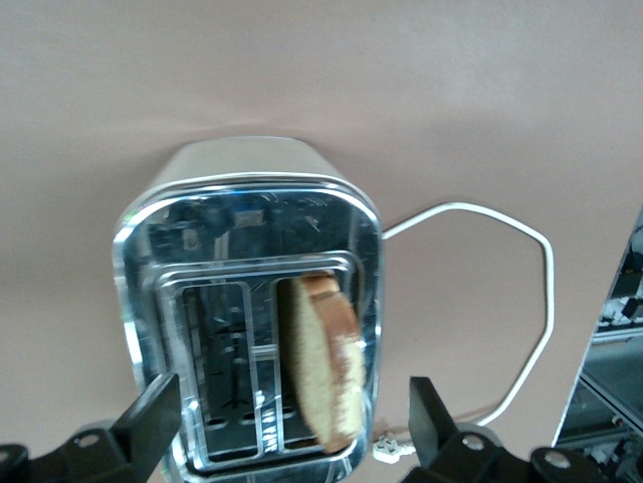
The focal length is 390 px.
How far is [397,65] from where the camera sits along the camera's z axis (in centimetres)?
36.4

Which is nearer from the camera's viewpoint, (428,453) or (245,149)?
(428,453)

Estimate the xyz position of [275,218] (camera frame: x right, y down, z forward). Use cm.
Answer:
(-2.6, -1.3, 20.7)

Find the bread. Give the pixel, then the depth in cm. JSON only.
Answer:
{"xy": [324, 374], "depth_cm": 21.2}

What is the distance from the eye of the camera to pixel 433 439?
4.52 inches

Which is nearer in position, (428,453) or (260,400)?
(428,453)

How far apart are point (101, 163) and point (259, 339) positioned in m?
0.232

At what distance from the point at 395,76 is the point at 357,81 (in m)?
0.038

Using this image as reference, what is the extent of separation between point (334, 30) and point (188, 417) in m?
0.328

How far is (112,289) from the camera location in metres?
0.389

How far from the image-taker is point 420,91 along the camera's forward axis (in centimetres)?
37.8

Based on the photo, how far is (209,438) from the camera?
0.263 metres

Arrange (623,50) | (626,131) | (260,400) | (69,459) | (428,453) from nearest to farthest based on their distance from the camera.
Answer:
(69,459)
(428,453)
(260,400)
(623,50)
(626,131)

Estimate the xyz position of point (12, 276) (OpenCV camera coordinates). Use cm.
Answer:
(-29.6, 3.1, 36.5)

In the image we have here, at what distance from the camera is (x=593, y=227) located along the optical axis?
0.488m

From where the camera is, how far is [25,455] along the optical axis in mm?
108

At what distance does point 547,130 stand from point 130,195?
17.18 inches

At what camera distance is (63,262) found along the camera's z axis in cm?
37.0
